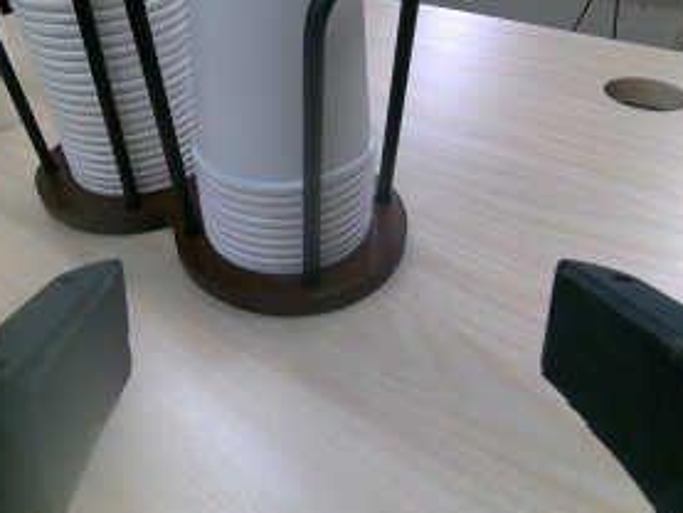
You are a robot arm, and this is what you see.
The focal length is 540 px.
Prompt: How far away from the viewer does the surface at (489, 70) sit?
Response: That's 39.5 centimeters.

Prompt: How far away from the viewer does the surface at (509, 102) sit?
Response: That's 35.8 centimeters.

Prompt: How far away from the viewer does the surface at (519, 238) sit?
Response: That's 25.8 centimeters.

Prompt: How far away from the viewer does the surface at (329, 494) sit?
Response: That's 16.4 centimeters.

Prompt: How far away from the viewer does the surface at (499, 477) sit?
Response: That's 17.0 centimeters.

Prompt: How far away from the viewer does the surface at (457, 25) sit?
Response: That's 46.3 centimeters.

